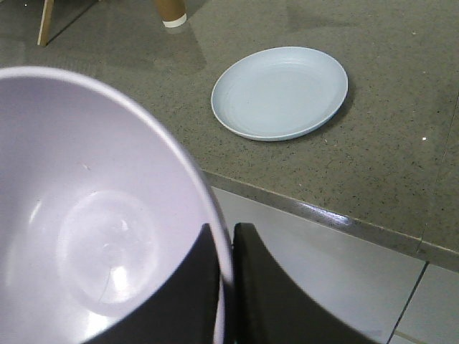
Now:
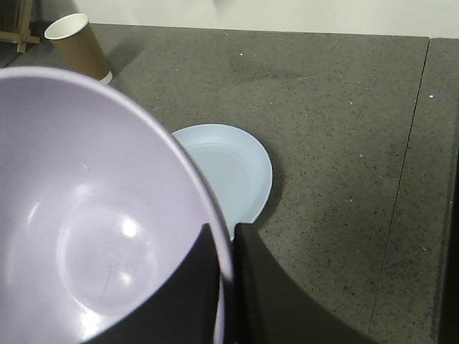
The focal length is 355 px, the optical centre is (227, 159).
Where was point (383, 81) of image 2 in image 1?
[442, 17]
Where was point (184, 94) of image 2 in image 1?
[256, 30]
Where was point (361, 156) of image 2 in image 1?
[425, 73]
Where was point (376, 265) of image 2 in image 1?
[440, 148]
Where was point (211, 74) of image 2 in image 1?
[280, 14]
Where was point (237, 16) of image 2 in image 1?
out of view
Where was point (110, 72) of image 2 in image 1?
[185, 14]
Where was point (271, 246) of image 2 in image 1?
[346, 137]
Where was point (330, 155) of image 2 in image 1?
[396, 72]
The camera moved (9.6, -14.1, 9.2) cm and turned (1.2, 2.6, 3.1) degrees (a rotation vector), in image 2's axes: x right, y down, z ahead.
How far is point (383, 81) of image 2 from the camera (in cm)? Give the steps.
Same point in image 1: (442, 17)
Lens distortion: small
Without the rotation = (442, 17) rotated by (-1.2, -2.6, -3.1) degrees = (411, 18)
Shift in y = 18 - 81 = -63 px
Pixels from centre = 18 - 159 = -141 px
Depth = (focal length × move down - pixels from centre × move ahead) / shift = (355 × (-14.1) - (-141) × 9.2) / (-63) = (-5005.5 - (-1297.2)) / (-63) = -3708.3 / (-63) = 58.9 cm
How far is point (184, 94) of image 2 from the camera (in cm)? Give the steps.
Same point in image 1: (256, 30)
Lens distortion: small
Without the rotation = (256, 30) rotated by (-1.2, -2.6, -3.1) degrees = (233, 38)
Shift in y = 38 - 94 = -56 px
Pixels from centre = 38 - 159 = -121 px
Depth = (focal length × move down - pixels from centre × move ahead) / shift = (355 × (-14.1) - (-121) × 9.2) / (-56) = (-5005.5 - (-1113.2)) / (-56) = -3892.3 / (-56) = 69.5 cm
